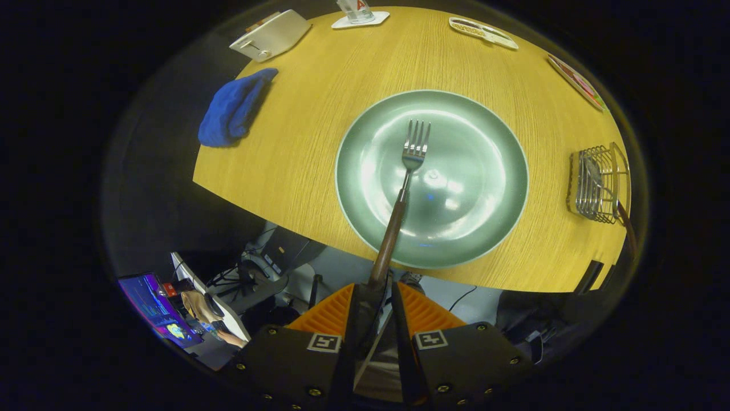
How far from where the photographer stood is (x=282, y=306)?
1.224 meters

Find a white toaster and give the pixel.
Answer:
(270, 35)

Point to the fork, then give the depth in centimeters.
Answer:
(406,182), 20.1 centimeters

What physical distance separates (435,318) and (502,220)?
0.500 feet

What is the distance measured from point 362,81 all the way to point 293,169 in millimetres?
188

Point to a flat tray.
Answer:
(483, 31)

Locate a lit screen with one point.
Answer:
(156, 311)

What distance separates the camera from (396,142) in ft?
0.671

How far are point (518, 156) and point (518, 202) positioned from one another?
0.061 m

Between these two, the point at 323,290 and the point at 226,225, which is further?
the point at 323,290

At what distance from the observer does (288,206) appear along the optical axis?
10.26 inches

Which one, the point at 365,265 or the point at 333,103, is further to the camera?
the point at 365,265

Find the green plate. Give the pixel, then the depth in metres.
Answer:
(485,172), 0.182 metres

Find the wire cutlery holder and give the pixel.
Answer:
(597, 182)

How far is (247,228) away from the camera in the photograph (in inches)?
43.24

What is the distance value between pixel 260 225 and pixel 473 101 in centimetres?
142.8

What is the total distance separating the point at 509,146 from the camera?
0.516ft

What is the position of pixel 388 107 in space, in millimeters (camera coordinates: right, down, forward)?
(22, -144, 188)

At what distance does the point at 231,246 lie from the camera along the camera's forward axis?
1.059 meters

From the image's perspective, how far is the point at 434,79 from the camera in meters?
0.187

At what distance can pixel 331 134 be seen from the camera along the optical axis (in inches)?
9.18

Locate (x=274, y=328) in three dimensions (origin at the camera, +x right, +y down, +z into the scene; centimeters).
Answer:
(-4.8, 6.6, 6.7)
